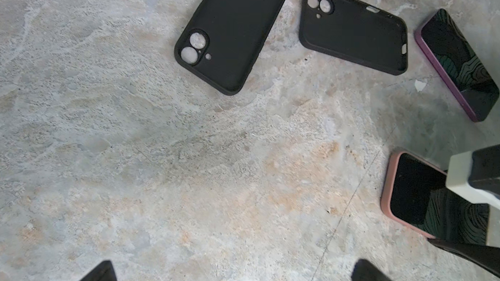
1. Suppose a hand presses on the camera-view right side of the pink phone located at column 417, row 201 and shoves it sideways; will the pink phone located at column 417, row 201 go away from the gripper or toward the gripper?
toward the gripper
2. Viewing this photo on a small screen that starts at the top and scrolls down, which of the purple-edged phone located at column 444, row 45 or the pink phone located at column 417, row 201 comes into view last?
the pink phone
